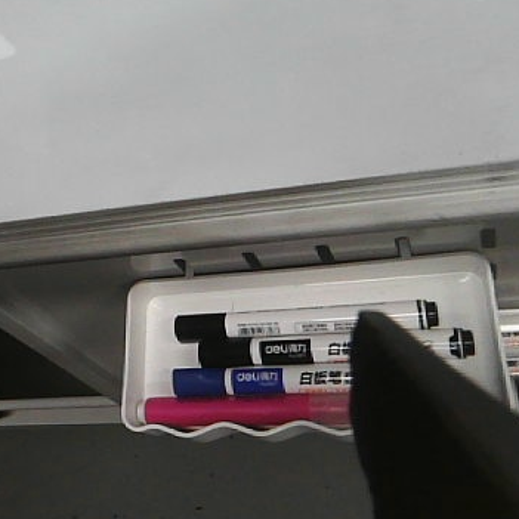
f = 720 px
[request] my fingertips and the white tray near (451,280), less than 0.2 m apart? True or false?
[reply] False
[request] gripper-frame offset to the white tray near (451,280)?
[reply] Right by 0.153 m / down by 0.114 m / forward by 0.236 m
